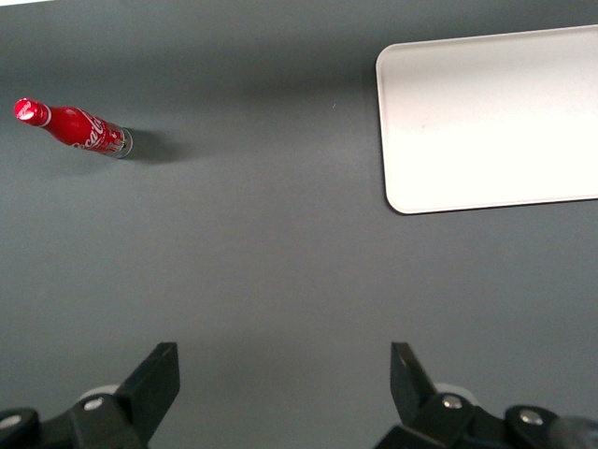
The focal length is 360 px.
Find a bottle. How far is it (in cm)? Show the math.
Pixel: (73, 126)
Endpoints: (66, 143), (80, 109)
Size in pixels = √((80 - 66)² + (143 - 109)²) = 37 px
Actual size ≈ 5.0 cm
Depth = focal length · actual size / size in pixels = 360 · 5.0 / 37 = 48.6 cm
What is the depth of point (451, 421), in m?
0.087
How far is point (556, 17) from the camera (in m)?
0.555
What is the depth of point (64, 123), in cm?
45.2
